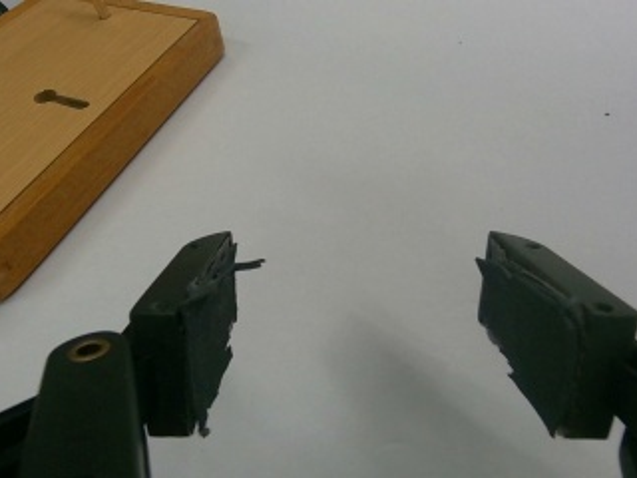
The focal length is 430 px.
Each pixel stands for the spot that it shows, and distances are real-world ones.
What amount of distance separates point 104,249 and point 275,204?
0.217 feet

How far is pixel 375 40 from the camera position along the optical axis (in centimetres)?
23.3

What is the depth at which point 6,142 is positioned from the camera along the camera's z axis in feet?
0.54

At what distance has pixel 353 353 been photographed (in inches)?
5.24

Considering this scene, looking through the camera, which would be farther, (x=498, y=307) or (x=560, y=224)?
(x=560, y=224)

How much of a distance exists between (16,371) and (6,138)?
0.296ft

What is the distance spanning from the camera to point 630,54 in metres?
0.21

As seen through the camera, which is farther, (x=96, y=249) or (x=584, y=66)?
(x=584, y=66)

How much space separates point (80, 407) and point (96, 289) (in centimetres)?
10.8

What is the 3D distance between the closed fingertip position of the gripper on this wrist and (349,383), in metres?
0.04

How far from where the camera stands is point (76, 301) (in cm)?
14.9

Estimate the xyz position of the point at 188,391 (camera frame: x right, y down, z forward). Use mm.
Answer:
(-21, 25, 70)

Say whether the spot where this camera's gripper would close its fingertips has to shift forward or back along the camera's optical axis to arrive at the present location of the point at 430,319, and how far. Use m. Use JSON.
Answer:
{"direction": "forward", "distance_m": 0.026}

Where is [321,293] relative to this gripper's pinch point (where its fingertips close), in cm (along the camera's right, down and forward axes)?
(-0.9, 1.0, 3.3)

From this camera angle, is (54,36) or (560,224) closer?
(560,224)

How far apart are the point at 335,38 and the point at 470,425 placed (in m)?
0.20

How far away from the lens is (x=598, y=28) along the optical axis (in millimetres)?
229

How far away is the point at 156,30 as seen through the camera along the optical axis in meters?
0.21

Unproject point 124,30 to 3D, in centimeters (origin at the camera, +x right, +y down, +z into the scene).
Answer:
(-9.3, -10.0, 20.7)

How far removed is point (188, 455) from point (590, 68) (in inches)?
9.42

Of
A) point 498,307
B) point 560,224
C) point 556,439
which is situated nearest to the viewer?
point 498,307

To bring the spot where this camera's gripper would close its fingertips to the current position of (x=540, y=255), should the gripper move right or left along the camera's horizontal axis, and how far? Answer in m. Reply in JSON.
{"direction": "right", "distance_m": 0.034}

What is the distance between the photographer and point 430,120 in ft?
0.63

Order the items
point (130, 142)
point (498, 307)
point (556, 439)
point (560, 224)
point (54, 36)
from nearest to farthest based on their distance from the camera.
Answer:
point (498, 307)
point (556, 439)
point (560, 224)
point (130, 142)
point (54, 36)

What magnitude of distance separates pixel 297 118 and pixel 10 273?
128 mm

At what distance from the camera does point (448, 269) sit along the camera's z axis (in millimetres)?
149

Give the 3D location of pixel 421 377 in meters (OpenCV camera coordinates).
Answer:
(0.030, 0.041, 0.128)
